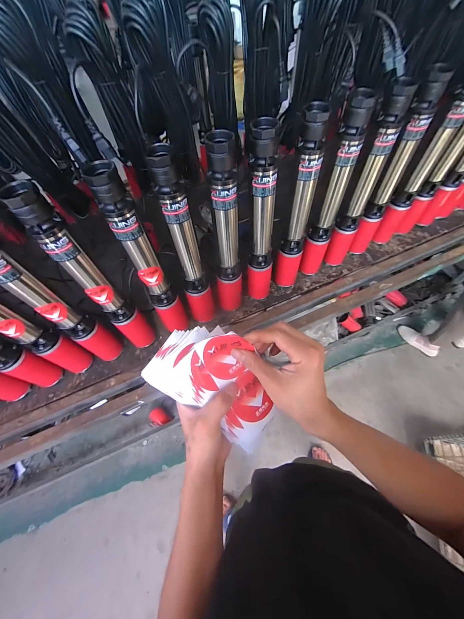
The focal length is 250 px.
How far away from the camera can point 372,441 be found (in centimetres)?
31.8

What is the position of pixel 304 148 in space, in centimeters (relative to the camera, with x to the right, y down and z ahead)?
(15.4, -34.3, 53.0)

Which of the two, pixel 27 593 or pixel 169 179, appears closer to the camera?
pixel 169 179

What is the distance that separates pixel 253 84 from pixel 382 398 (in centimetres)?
162.2

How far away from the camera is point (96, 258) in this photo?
1.038 meters

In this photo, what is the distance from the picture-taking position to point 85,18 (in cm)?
37.6

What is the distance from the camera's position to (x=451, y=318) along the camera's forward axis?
4.436 feet

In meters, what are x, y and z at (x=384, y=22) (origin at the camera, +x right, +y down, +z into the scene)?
(0.317, -0.595, 0.514)

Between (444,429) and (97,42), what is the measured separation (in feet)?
6.809

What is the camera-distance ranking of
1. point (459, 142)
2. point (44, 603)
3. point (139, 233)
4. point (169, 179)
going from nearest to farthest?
1. point (169, 179)
2. point (139, 233)
3. point (459, 142)
4. point (44, 603)

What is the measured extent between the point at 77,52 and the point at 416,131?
74.3cm

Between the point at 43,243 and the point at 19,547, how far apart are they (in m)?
1.607

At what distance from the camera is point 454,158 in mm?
775

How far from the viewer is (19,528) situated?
121.5cm

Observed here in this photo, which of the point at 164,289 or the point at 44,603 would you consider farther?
the point at 44,603

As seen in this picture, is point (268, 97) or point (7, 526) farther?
point (7, 526)

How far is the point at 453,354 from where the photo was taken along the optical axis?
5.199ft

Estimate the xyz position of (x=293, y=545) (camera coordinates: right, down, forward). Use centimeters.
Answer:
(8.7, 33.6, 35.4)

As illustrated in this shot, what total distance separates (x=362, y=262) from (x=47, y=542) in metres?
1.924

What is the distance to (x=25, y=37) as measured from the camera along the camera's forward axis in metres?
0.378

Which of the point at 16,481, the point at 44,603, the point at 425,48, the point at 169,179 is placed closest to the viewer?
the point at 169,179

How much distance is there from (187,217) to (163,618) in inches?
23.60

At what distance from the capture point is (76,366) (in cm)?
76.2
